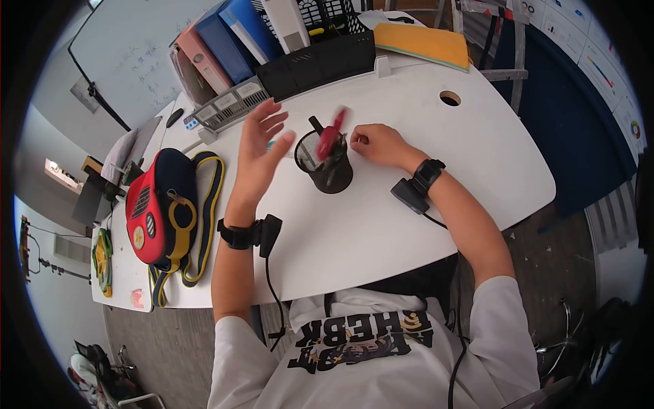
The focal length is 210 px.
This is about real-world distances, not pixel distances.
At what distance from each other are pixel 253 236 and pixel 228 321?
152mm

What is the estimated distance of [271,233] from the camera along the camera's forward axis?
31.3 centimetres

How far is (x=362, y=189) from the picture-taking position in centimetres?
40.0

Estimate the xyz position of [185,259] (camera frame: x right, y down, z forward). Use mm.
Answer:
(-379, 150, 420)

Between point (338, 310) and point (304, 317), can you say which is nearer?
point (338, 310)

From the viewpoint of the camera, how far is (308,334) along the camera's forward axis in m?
0.33

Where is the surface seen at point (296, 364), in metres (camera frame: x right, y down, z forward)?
(-0.056, 0.241, 0.236)

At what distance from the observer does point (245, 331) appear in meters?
0.26

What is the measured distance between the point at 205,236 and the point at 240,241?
0.23 m

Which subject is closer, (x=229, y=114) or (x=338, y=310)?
(x=338, y=310)

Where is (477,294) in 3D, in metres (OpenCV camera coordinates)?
(0.209, 0.136, 0.230)

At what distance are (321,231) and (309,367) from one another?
0.789 feet

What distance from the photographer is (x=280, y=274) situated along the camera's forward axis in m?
0.37

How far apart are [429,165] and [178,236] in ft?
1.81

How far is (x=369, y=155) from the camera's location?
37.4 cm

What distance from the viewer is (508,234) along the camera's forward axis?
88.6 centimetres

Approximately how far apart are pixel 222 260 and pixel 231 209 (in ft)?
0.29

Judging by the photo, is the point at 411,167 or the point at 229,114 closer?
the point at 411,167

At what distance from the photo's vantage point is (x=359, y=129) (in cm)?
37.9

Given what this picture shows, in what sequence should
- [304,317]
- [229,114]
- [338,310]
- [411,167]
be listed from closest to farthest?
1. [411,167]
2. [338,310]
3. [304,317]
4. [229,114]

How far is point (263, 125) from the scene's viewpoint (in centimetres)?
29.2

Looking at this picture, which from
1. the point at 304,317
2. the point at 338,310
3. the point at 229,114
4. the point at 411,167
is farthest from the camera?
the point at 229,114

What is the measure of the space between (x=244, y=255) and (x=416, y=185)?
11.95 inches
